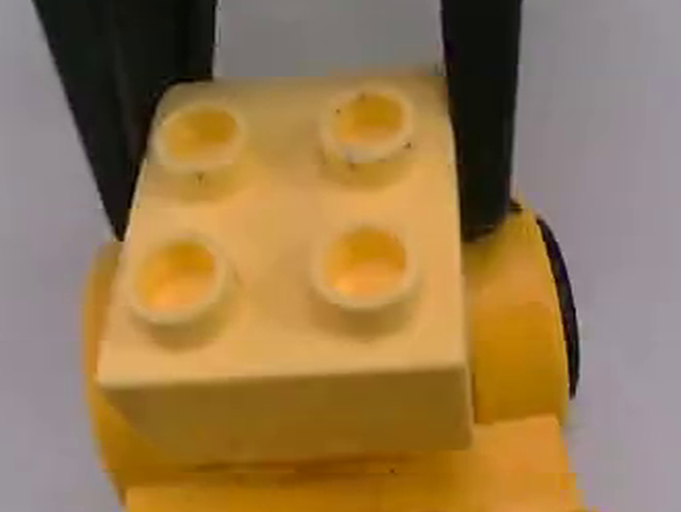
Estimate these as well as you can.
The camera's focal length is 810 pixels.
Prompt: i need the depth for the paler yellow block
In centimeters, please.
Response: 7.4

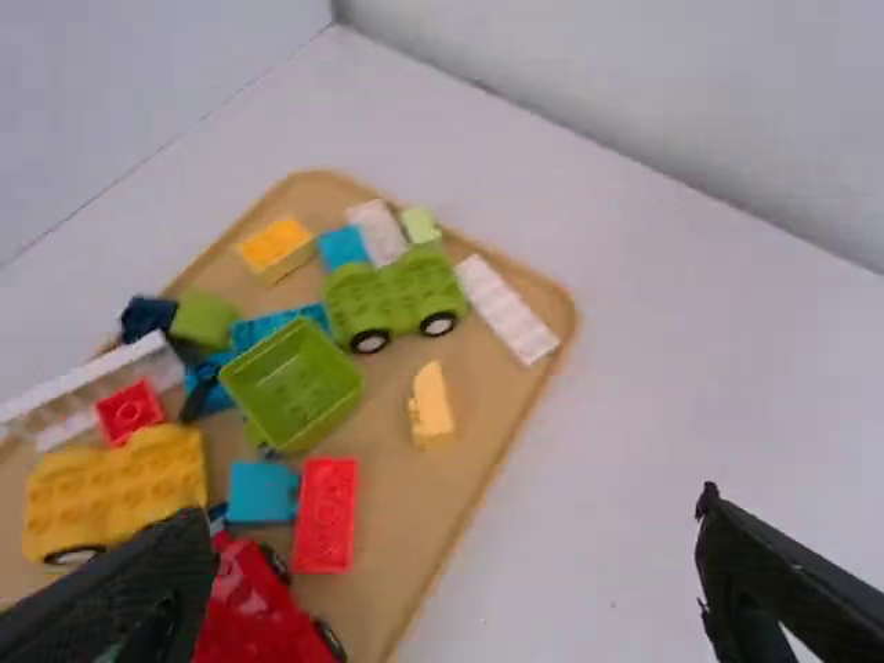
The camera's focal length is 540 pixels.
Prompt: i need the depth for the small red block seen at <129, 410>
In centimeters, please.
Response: 32.9

